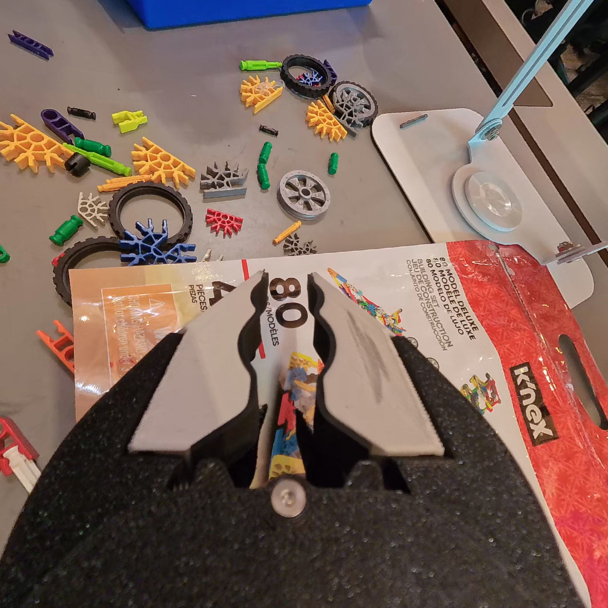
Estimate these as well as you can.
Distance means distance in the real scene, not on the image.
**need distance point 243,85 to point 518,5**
Estimated: 200.6 centimetres.

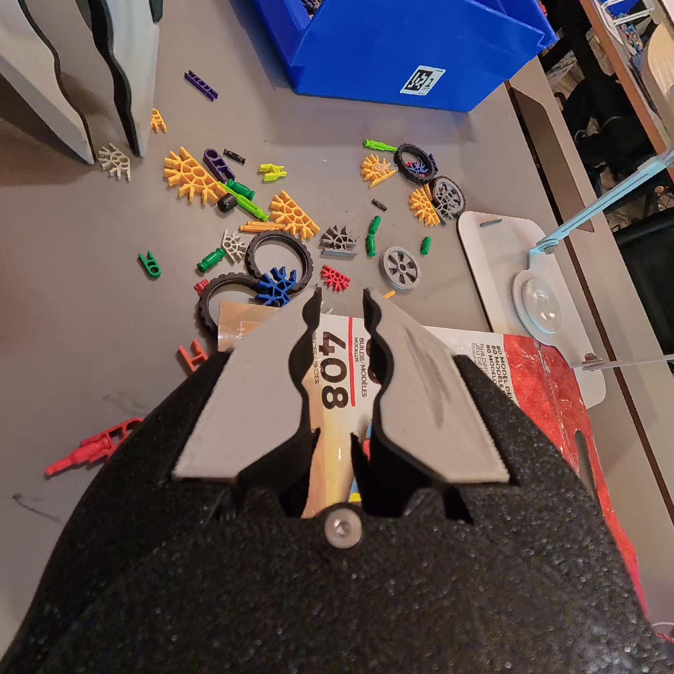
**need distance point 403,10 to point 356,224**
Estimated: 15.2 centimetres.

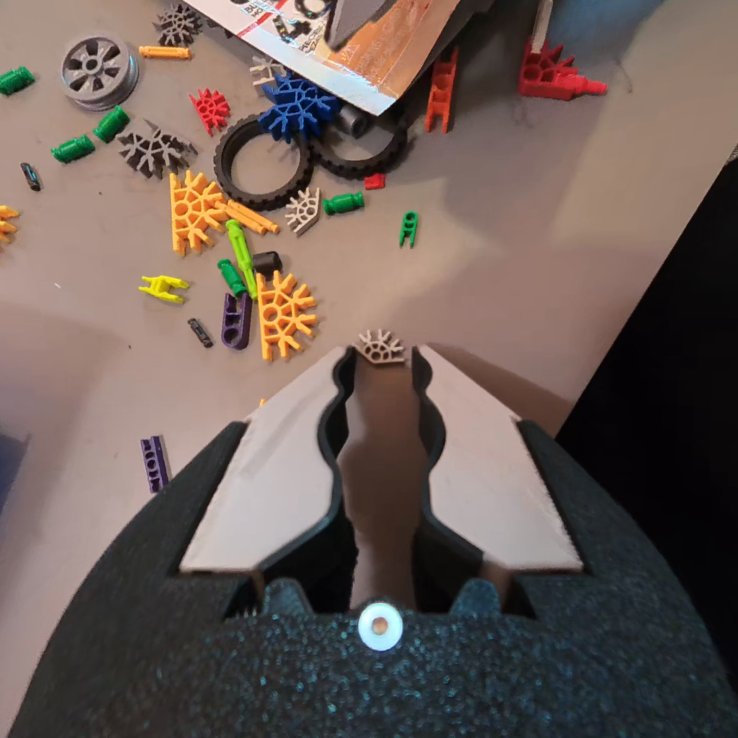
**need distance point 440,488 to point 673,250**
Estimated: 15.5 centimetres.

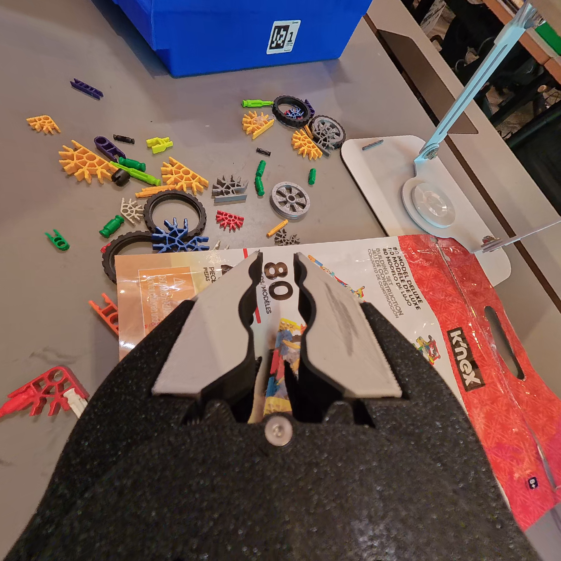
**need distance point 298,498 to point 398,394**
Estimated: 3.7 centimetres.

